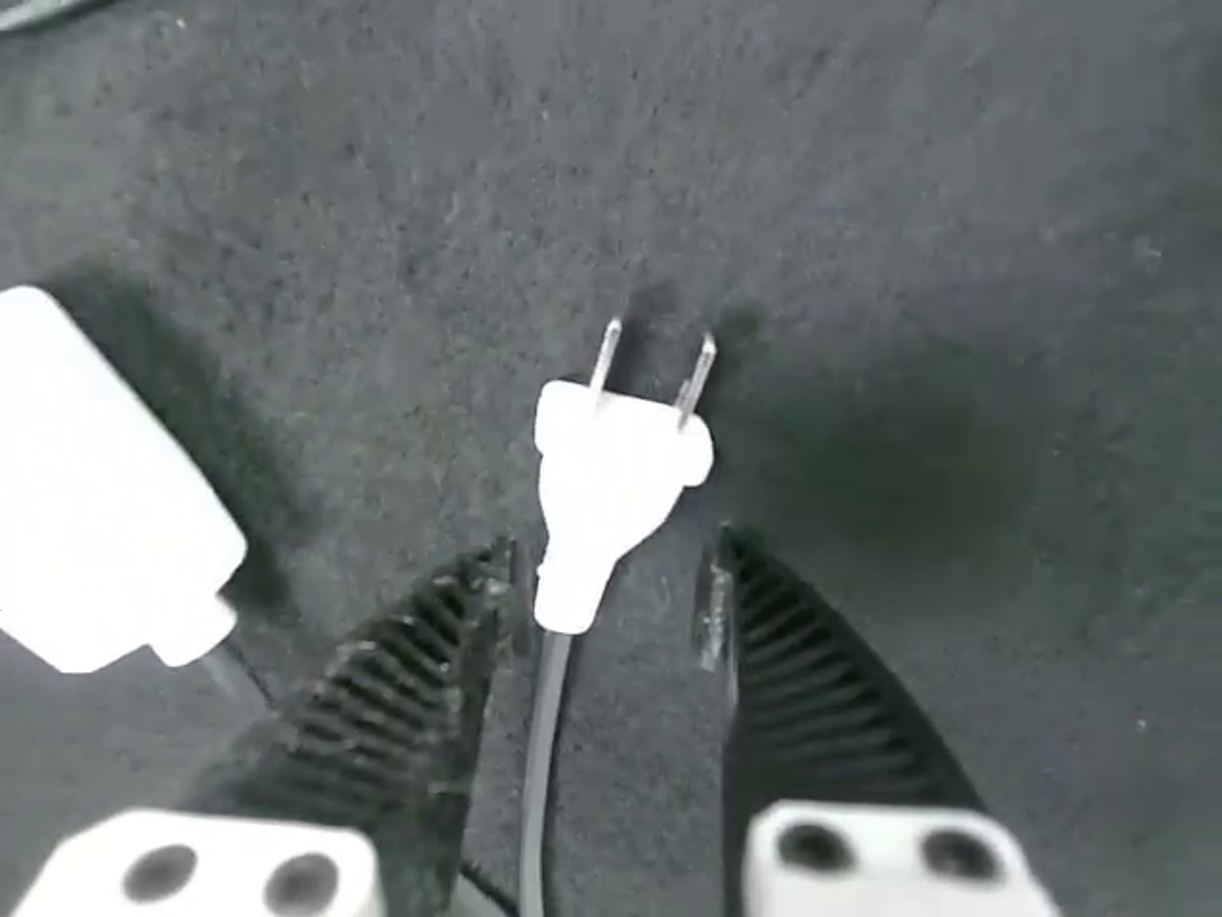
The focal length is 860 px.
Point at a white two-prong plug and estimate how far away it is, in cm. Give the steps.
Pixel: (621, 453)
Edges: (540, 475), (704, 478)
Size in the image = sqrt((704 - 540)^2 + (478 - 475)^2) = 164 px
Physical size: about 2.4 cm
Depth = focal length * physical size / size in the image = 860 * 2.4 / 164 = 12.6 cm
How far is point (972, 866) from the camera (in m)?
0.076
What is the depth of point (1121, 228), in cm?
10.4
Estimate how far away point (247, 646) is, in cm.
15.0
